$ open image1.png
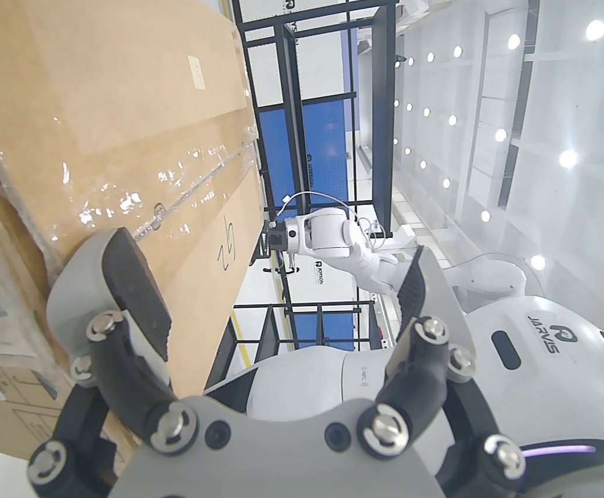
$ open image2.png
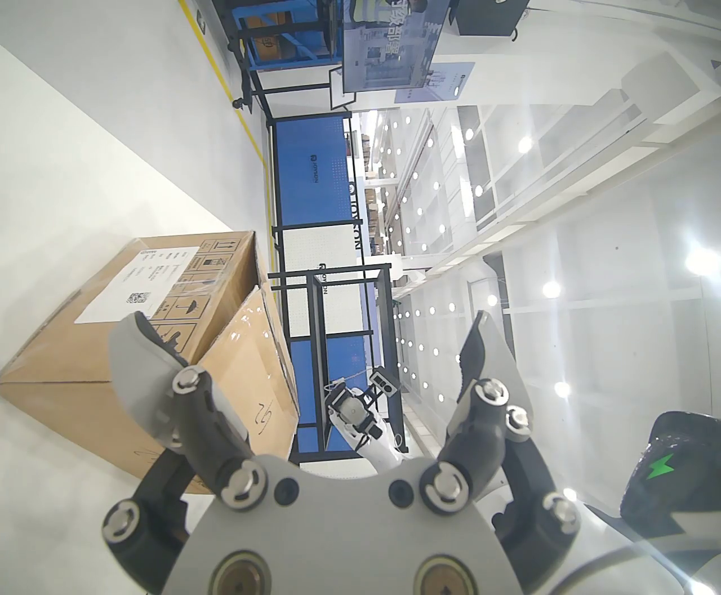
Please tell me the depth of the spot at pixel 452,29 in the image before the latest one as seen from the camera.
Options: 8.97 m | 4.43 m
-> 4.43 m
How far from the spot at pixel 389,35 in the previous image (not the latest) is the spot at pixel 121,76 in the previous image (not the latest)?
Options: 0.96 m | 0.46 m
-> 0.96 m
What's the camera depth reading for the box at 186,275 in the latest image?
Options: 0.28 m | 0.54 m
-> 0.28 m
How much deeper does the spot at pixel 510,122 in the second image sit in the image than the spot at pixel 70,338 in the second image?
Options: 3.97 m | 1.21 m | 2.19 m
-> 3.97 m
